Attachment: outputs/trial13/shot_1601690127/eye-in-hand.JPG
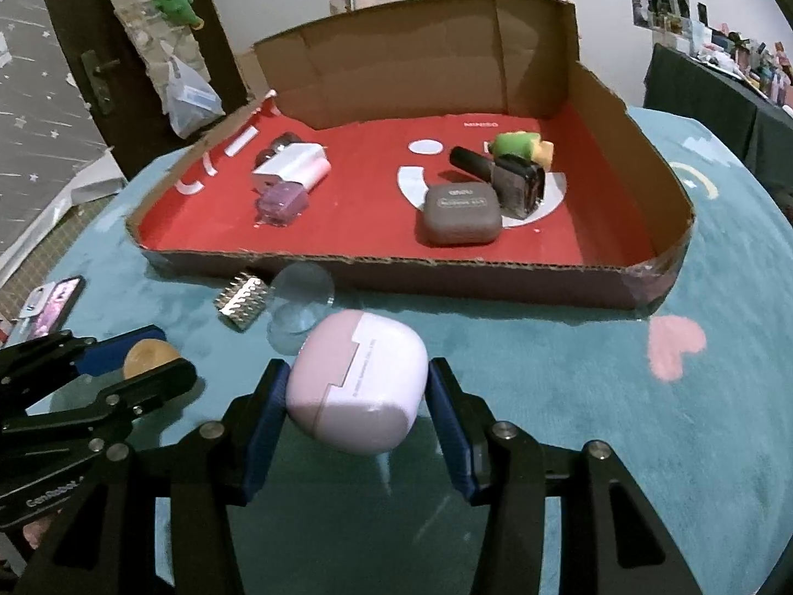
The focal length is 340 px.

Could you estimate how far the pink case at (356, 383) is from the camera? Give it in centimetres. 10.1
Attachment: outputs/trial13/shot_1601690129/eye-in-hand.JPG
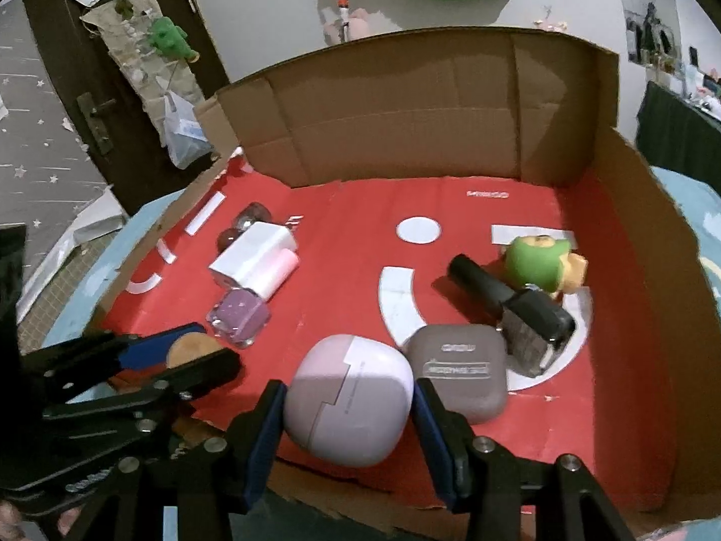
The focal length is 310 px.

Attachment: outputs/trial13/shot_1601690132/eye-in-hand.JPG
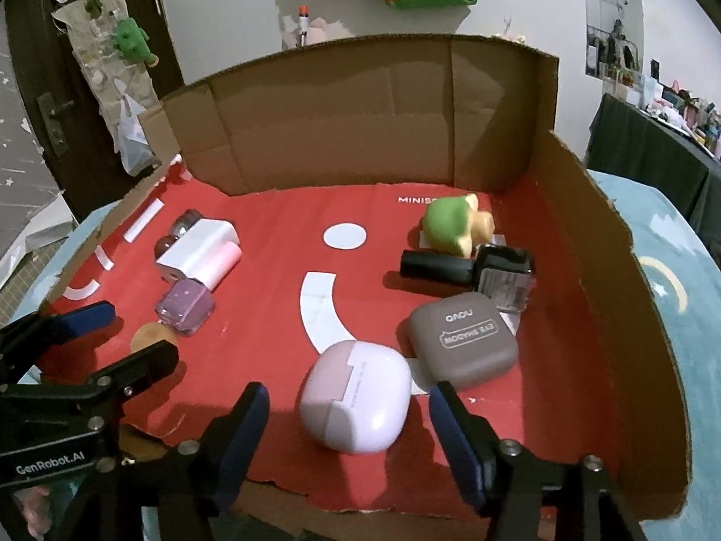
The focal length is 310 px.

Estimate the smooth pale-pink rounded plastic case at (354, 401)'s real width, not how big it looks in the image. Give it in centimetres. 4.7
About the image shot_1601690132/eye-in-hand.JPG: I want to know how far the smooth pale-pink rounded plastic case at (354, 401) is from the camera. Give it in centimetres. 12.0
